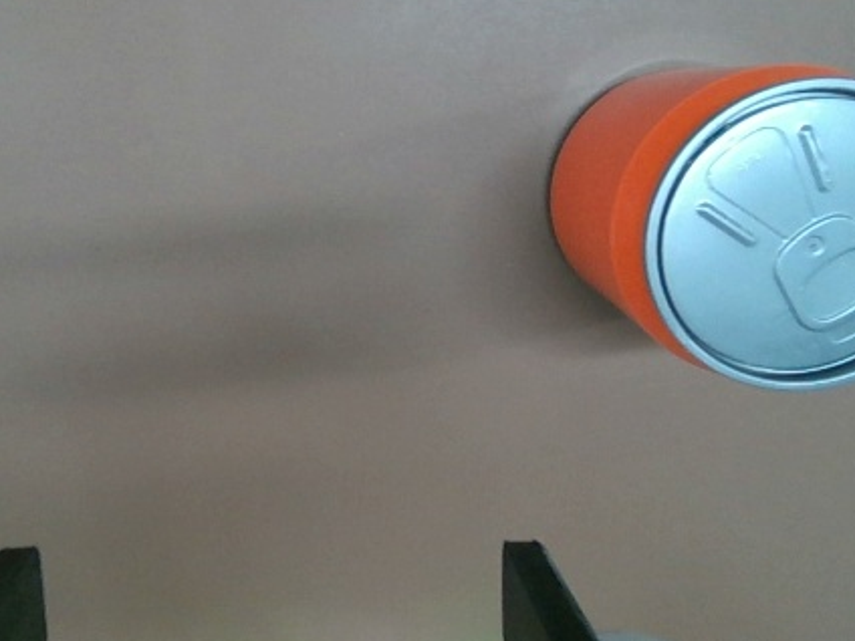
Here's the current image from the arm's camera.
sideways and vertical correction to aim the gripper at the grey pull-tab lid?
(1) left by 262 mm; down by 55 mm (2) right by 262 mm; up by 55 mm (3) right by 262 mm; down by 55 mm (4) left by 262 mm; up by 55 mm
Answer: (2) right by 262 mm; up by 55 mm
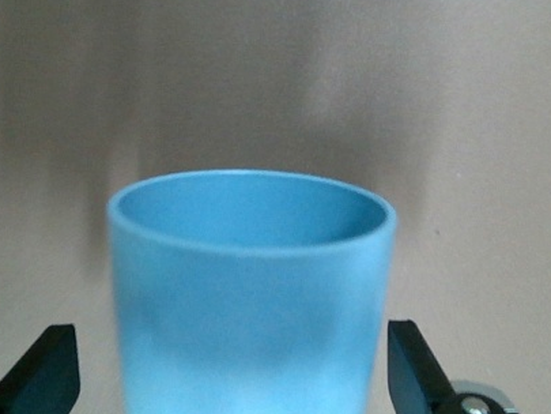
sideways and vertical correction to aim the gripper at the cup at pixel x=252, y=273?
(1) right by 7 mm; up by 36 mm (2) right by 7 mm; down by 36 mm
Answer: (1) right by 7 mm; up by 36 mm
